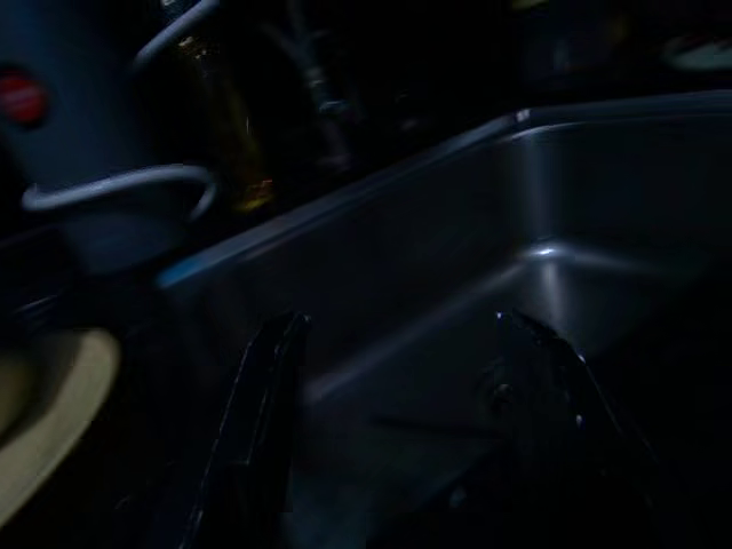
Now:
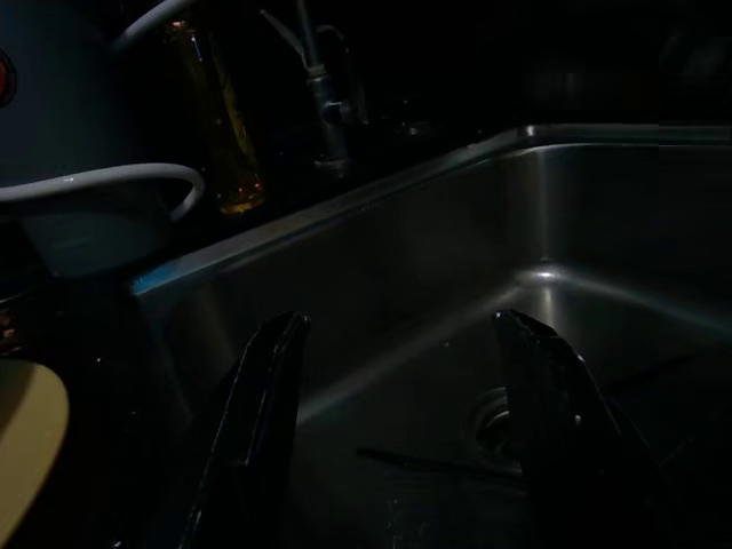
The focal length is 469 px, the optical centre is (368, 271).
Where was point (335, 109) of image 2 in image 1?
[331, 108]
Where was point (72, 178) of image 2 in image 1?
[101, 186]
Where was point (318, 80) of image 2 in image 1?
[316, 83]
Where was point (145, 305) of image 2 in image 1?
[173, 296]
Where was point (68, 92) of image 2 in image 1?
[93, 110]
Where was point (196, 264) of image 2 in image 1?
[213, 258]
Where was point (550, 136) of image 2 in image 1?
[541, 119]
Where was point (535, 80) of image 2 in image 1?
[526, 67]
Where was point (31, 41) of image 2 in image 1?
[61, 69]
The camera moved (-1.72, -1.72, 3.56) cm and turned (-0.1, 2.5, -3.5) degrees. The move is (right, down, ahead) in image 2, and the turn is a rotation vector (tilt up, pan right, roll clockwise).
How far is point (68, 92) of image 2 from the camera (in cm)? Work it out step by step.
Same point in image 1: (93, 110)
Lens distortion: small
With the camera's turn undone = (93, 110) rotated by (0.1, -2.5, 3.5) degrees = (75, 87)
Disparity in x = 75 - 68 = 7 px, too small to triangulate
Depth ~ 32.6 cm
